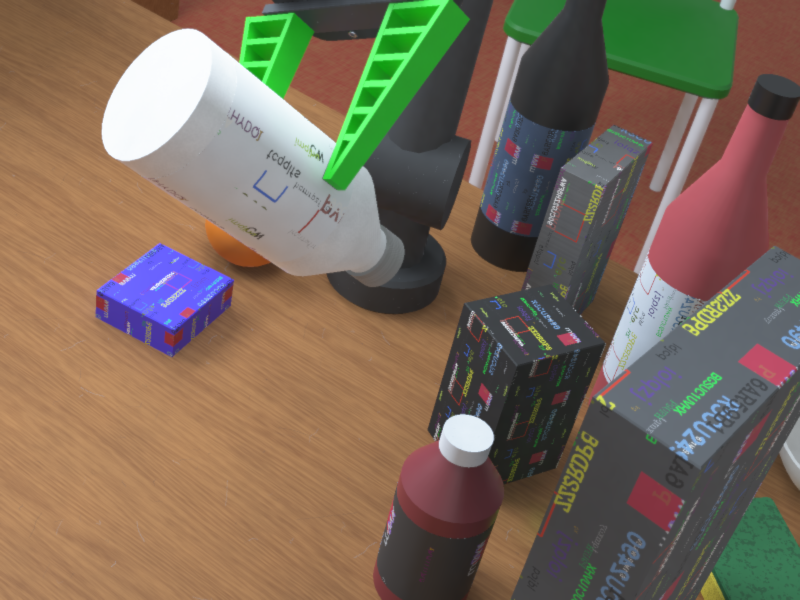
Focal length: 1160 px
- line length the spot at [767, 99] to the box at [587, 216]: 0.183 m.
- line length the spot at [498, 200] to the bottle at [245, 161]: 0.556 m.
- line length the spot at [528, 190] to the spot at [475, 565]: 0.385 m.
- line length the spot at [166, 198] to the spot at [57, 41]: 0.295 m.
- shallower of the box at [587, 216] and the bottle at [245, 161]: The bottle.
